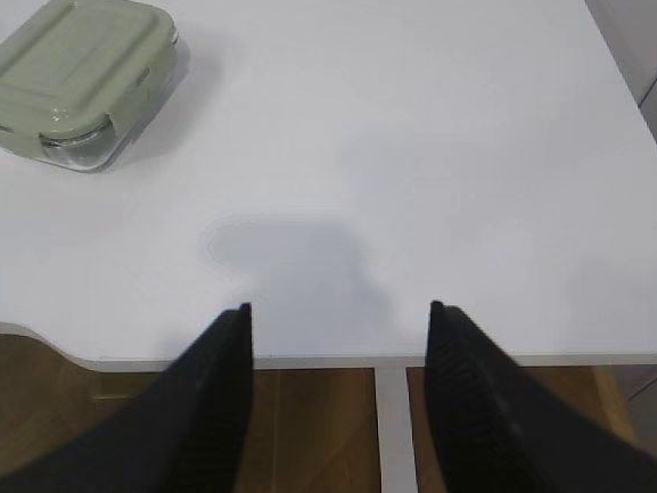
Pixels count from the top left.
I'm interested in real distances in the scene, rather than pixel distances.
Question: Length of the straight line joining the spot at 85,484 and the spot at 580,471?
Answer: 5.5 cm

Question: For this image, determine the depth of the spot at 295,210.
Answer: 38.7 cm

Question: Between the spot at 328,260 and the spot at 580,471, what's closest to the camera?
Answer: the spot at 580,471

